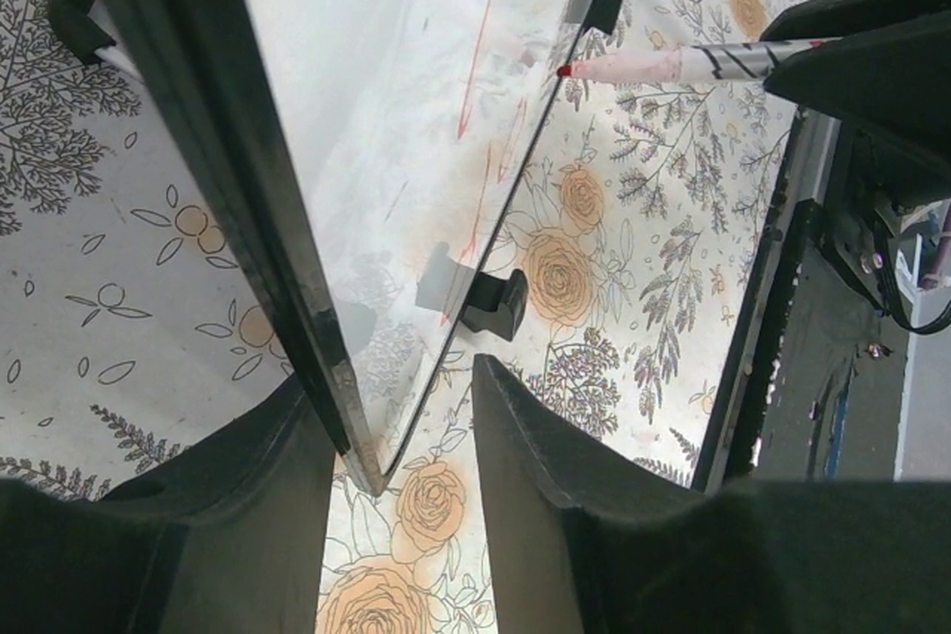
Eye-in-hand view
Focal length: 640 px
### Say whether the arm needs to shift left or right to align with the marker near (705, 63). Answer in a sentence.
Relative to my fingers, the marker near (705, 63) is on my right.

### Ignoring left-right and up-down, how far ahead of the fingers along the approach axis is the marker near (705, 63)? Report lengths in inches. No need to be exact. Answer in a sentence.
The gripper's remaining advance to be level with the marker near (705, 63) is 3 inches.

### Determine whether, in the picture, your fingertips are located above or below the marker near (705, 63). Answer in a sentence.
The fingertips appear below the marker near (705, 63) in the picture.

